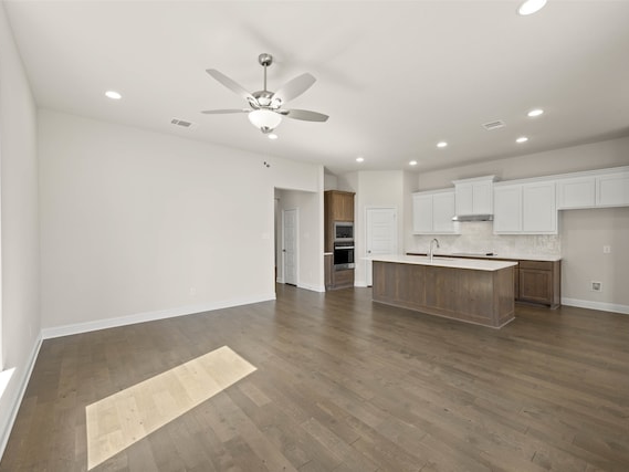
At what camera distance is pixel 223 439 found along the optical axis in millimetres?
2001

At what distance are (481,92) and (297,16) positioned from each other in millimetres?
2390

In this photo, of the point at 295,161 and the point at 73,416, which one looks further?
the point at 295,161

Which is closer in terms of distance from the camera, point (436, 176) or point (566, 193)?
point (566, 193)

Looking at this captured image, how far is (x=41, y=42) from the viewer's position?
8.08 ft

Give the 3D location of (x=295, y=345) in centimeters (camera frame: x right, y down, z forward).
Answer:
(-24, 135, 364)

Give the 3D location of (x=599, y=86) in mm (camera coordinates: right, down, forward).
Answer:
(3143, -1650, 3415)

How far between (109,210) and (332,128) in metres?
3.52

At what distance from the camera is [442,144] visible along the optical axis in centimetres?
550

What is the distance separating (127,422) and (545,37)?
447 centimetres

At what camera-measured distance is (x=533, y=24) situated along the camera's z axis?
93.4 inches

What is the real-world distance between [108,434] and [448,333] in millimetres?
3878

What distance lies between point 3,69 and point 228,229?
11.8 feet

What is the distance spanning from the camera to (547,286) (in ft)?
18.2

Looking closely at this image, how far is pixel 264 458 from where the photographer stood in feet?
6.04

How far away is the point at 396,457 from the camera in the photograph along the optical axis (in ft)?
6.15

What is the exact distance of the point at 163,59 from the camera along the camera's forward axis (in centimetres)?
271

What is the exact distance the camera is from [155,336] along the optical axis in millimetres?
3906

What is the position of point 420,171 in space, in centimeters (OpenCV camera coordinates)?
(280, -171, 802)

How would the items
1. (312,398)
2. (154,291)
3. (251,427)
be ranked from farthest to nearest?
(154,291) > (312,398) > (251,427)

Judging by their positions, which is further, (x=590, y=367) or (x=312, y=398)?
(x=590, y=367)

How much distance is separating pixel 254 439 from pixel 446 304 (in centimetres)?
383

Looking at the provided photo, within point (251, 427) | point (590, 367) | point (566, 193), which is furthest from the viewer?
point (566, 193)
